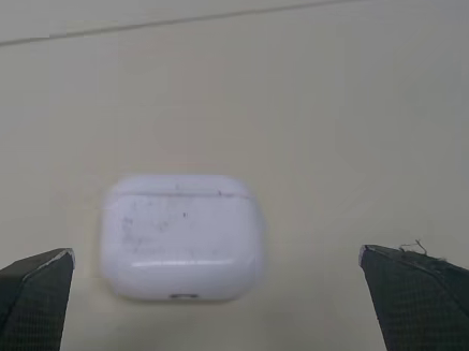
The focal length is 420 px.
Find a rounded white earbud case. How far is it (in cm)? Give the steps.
Pixel: (182, 234)
Endpoints: (101, 237), (262, 237)
Apparent size = 262 - 101 = 161 px
Real size: about 5.2 cm
Depth = focal length * real size / apparent size = 420 * 5.2 / 161 = 13.6 cm
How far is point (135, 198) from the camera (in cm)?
13.8
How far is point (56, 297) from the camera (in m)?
0.086
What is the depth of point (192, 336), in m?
0.131
